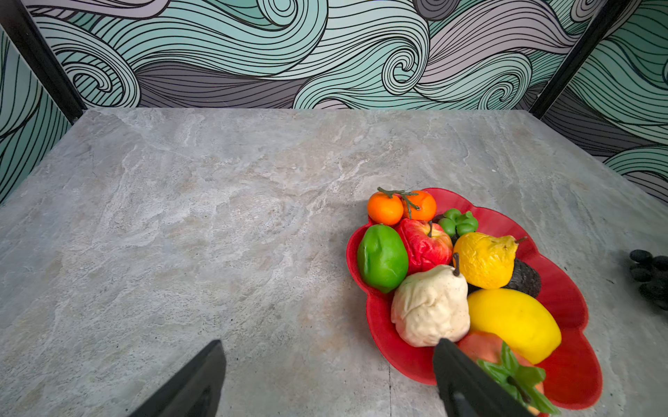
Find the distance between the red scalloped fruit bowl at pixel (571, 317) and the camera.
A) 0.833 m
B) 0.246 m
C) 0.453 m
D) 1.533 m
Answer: B
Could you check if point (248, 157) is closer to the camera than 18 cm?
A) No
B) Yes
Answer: A
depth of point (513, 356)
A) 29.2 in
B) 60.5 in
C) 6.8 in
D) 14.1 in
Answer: C
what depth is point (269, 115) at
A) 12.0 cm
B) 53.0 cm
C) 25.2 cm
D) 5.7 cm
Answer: B
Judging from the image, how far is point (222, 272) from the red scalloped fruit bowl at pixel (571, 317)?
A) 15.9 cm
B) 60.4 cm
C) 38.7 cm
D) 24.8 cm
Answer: C
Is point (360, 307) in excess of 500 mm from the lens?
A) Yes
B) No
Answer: B
